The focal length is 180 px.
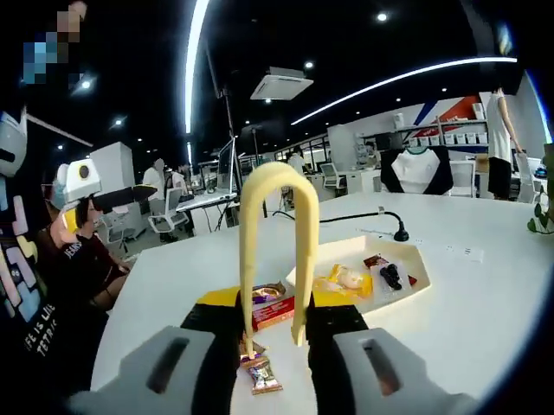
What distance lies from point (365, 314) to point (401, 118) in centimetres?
534.6

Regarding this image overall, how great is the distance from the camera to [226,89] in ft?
2.686

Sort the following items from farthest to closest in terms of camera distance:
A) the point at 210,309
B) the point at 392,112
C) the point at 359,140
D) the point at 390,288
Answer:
the point at 359,140 → the point at 392,112 → the point at 390,288 → the point at 210,309

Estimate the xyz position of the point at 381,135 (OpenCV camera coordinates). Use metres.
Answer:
(2.229, -1.494, 3.129)

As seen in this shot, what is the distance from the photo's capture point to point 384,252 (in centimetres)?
27.7

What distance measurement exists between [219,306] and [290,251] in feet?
1.103

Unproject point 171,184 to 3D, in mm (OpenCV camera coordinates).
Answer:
(-2112, -453, 3304)

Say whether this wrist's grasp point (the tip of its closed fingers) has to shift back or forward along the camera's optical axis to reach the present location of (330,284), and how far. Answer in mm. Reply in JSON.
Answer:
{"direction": "forward", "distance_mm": 84}

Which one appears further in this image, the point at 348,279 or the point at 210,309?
the point at 348,279

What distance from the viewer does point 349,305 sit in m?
0.076

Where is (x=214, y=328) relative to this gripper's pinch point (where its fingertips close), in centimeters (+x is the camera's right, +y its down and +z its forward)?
(-3.6, -0.5, -6.8)

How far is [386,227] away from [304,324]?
0.439 metres

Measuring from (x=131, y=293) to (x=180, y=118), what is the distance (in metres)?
4.387

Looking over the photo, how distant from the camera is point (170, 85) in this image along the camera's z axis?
2.196 metres

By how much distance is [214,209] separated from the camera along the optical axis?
6.575 feet

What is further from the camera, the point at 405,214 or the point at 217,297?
the point at 405,214

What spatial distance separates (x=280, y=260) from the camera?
362 mm

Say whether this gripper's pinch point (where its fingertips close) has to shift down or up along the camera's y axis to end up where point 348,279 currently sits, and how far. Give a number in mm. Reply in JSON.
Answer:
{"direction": "down", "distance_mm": 41}

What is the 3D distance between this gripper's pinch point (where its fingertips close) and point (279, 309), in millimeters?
103

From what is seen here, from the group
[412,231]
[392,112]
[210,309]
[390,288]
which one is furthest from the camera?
[392,112]

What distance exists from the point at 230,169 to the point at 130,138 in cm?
476.8

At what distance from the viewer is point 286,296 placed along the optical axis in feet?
0.790

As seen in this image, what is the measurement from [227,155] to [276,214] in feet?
1.199

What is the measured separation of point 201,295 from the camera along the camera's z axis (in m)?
0.265

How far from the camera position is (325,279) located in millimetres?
224

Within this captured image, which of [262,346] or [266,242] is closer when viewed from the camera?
[262,346]

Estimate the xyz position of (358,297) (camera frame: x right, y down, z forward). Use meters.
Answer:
(0.107, 0.116, 0.193)
